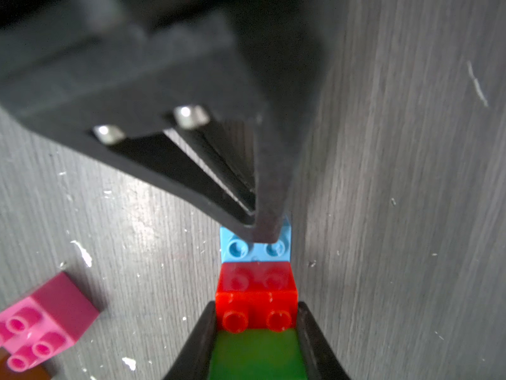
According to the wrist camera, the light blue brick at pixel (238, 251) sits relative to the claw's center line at 2.4 cm up.
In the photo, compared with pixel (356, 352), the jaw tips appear higher.
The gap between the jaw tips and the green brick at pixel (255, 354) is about 2.3 cm.
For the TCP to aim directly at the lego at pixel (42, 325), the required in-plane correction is 10.9 cm left and 1.3 cm down.
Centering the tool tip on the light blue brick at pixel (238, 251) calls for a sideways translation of 1.2 cm left.
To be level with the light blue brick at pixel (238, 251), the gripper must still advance 1.0 cm.
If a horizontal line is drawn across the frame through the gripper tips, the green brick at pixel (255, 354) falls below it.
